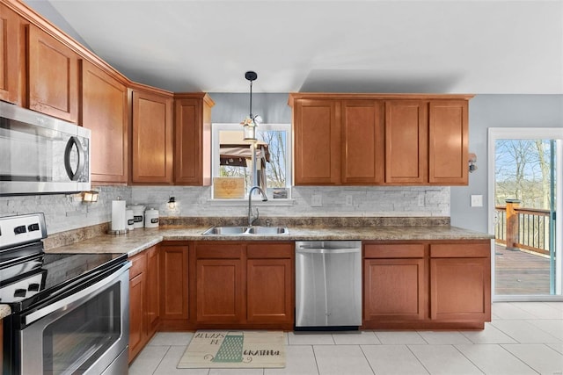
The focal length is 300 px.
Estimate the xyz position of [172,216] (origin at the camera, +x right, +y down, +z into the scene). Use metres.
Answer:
(-1.21, 0.32, 3.38)

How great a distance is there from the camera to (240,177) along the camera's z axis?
3500 mm

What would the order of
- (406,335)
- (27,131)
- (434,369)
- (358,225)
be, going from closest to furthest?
(27,131) < (434,369) < (406,335) < (358,225)

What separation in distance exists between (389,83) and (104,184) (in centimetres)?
289

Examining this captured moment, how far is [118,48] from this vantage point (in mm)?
2604

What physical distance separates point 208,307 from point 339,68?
2.52 m

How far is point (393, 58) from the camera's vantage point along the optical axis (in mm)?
2742

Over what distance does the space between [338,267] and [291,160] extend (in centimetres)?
134

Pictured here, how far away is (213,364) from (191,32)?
2549 millimetres

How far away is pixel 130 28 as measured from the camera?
7.68 feet

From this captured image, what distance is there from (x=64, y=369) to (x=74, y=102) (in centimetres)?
157

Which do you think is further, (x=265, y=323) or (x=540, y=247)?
(x=540, y=247)

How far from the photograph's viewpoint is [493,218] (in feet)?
11.4

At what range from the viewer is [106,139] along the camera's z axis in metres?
2.39

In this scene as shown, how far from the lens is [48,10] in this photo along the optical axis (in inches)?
85.7

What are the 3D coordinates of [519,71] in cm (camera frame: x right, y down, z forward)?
(233, -114, 297)

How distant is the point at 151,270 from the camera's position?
252 centimetres

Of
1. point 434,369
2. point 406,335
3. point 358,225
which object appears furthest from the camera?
point 358,225

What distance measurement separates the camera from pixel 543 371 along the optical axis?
7.25ft

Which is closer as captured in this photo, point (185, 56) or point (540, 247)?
point (185, 56)

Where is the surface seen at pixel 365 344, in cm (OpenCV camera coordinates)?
(71, 133, 256)

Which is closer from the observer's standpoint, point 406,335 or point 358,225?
point 406,335

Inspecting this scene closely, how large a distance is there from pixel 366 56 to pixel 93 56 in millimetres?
2174
